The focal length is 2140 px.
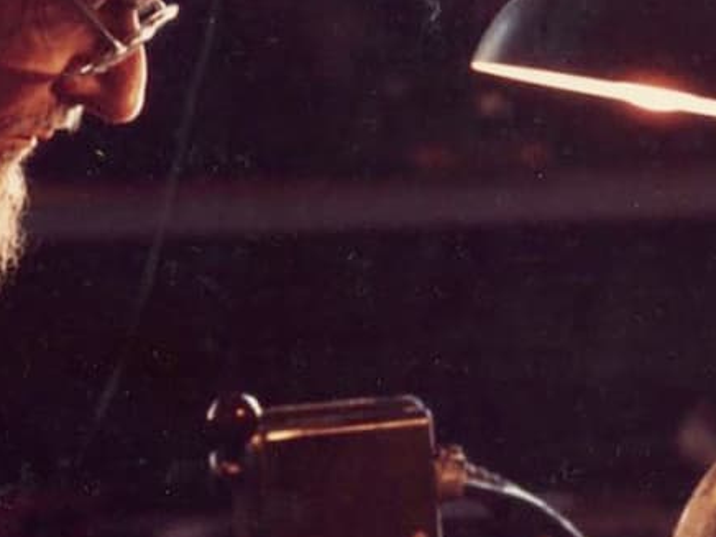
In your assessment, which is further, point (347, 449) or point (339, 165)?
point (339, 165)

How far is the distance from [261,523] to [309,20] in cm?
138

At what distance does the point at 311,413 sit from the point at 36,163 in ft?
4.26

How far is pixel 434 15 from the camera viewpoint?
250 centimetres

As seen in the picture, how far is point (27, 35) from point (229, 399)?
12.0 inches

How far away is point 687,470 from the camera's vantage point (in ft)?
8.66

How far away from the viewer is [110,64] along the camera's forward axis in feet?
4.48

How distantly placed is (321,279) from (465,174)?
0.25m

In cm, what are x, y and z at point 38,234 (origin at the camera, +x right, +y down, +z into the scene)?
(-36, -4, 242)

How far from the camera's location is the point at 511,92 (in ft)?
8.19

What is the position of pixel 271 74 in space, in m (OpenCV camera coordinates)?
(-0.10, -0.23, 2.50)

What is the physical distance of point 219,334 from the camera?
2602 millimetres

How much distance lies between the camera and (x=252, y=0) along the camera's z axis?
8.16ft

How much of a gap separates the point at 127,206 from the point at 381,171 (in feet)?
0.98

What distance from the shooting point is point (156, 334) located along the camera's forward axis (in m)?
2.60

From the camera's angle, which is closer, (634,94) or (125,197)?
(634,94)

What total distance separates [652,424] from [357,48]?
0.60 meters

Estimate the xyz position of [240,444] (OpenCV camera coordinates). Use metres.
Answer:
(-0.07, 0.10, 1.20)

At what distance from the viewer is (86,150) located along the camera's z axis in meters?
2.44

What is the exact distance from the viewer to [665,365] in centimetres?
271
